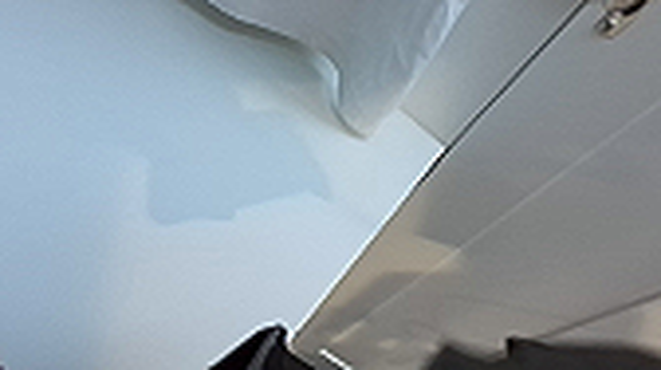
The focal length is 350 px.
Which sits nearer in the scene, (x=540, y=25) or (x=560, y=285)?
(x=540, y=25)

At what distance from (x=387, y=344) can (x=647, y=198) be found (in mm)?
505

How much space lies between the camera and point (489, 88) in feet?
1.122

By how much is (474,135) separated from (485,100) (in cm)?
3.7

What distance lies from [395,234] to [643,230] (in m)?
0.265

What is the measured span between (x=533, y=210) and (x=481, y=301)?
177 mm

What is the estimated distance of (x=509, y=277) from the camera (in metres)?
0.451

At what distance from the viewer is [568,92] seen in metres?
0.306

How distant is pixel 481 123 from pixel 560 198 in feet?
0.371

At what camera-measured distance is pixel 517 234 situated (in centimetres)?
40.8

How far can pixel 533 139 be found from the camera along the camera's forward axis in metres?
0.341

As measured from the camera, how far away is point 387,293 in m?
0.593

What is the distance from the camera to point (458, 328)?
0.565 meters

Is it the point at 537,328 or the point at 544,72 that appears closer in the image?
the point at 544,72

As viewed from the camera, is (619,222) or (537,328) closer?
(619,222)

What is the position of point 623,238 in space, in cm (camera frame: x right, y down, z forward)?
(30.1, 4.4, 35.5)

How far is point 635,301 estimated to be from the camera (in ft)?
1.279

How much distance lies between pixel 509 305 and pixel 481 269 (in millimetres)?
70

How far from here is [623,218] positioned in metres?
0.344

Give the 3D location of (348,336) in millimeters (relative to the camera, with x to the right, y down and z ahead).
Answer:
(47, 302, 750)

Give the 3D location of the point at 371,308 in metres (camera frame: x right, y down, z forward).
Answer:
(0.084, 0.209, 0.644)
